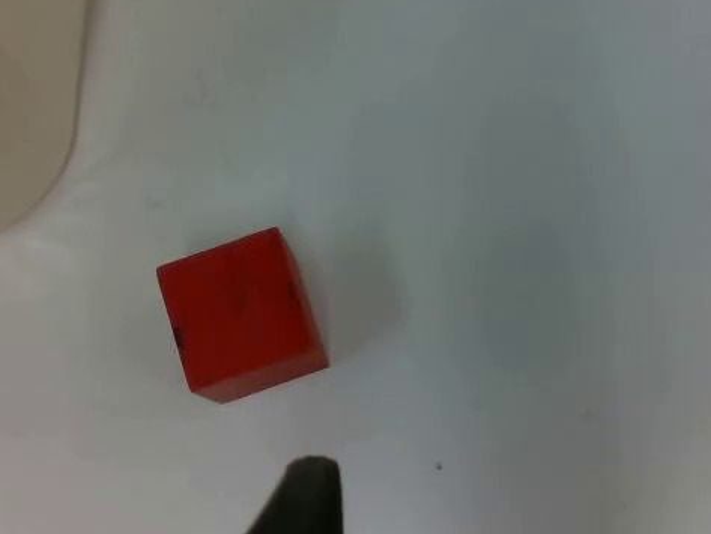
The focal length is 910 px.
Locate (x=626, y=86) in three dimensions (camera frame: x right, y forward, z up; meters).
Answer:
(0.119, 0.402, 0.079)

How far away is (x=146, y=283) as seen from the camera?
0.399 meters

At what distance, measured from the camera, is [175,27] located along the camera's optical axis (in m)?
0.428

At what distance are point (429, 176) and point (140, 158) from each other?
0.129 meters

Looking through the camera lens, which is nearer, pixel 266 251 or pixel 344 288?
pixel 266 251

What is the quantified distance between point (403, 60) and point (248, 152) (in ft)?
0.266

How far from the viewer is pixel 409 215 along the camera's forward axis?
1.300 feet

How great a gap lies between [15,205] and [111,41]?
0.088 meters

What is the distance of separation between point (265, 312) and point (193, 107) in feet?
0.410

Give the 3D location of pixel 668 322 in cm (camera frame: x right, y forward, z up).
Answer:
(12.9, 37.5, -2.3)

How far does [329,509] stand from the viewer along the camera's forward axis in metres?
0.102

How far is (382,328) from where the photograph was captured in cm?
38.5

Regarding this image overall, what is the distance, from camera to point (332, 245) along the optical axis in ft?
1.299

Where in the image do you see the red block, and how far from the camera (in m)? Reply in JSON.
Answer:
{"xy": [241, 313], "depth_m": 0.340}

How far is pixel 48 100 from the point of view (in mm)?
379

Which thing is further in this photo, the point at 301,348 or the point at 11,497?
the point at 11,497

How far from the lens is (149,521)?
1.229 feet
